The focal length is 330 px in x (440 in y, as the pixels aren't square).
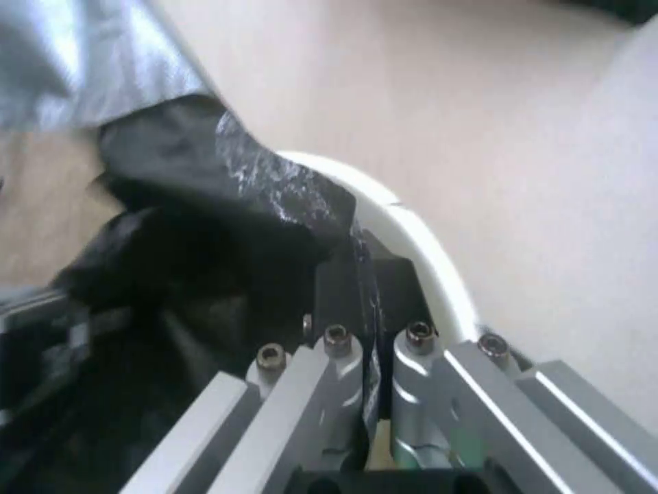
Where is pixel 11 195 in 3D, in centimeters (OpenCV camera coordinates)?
(-61.1, -7.4, 63.0)

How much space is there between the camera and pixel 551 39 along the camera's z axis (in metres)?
0.307

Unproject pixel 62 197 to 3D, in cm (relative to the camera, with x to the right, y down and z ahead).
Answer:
(-52.5, -7.4, 64.4)

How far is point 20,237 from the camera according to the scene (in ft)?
1.943

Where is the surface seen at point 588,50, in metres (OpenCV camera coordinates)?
(0.231, -0.132, 0.296)

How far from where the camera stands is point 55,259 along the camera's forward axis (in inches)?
22.88

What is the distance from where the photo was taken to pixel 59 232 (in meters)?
0.606

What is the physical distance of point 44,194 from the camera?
64.1 centimetres

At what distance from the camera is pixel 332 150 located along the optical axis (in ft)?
1.767

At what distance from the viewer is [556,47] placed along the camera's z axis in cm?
30.8

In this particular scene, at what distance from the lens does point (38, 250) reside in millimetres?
585

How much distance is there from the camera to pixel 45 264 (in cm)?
57.4
